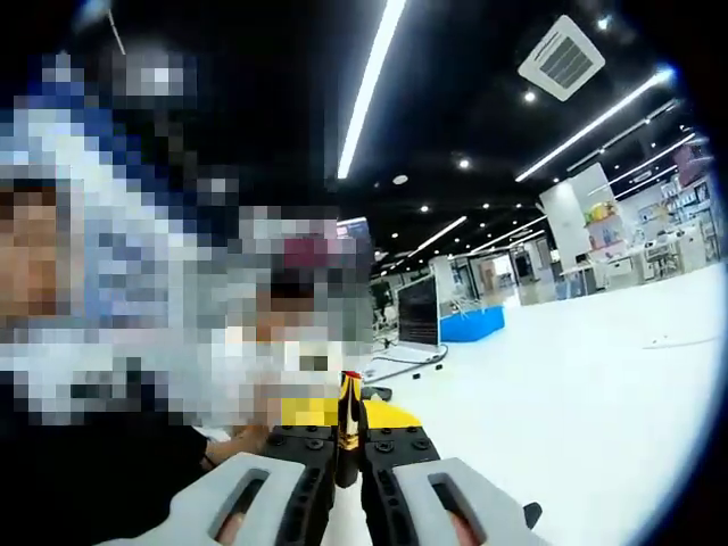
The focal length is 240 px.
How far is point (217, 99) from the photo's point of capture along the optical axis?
4.069ft

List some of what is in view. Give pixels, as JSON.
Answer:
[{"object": "blue box", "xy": [472, 323]}, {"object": "lipstick", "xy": [349, 411]}, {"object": "dark monitor", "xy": [418, 309]}]
